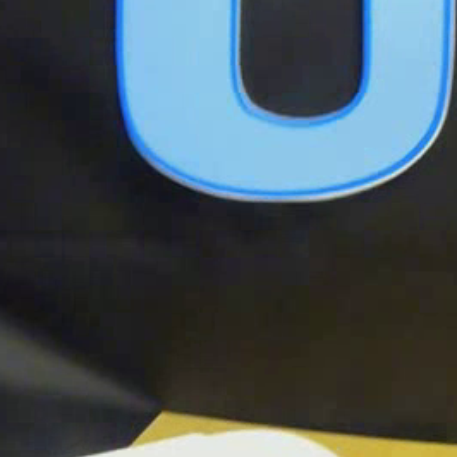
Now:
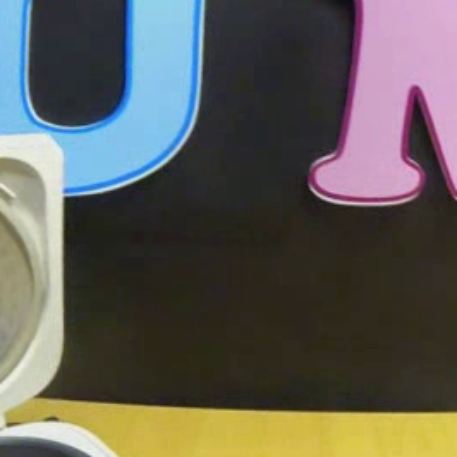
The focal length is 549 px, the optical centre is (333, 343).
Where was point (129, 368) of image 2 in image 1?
[316, 392]
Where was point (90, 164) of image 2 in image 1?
[317, 163]
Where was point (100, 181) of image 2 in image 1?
[330, 184]
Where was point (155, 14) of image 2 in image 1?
out of view
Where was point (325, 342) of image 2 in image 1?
out of view
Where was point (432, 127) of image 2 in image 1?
out of view
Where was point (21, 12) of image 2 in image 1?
out of view
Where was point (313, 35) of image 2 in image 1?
out of view
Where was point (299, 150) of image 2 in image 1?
out of view
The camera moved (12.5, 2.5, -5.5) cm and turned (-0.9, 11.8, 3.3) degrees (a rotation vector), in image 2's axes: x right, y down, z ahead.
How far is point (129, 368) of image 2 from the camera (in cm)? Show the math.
In image 1: (316, 392)
Lens distortion: too large to triangulate
Estimated depth ~ 67.7 cm
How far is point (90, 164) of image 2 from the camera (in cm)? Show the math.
In image 1: (317, 163)
Lens distortion: too large to triangulate
Estimated depth ~ 48.1 cm
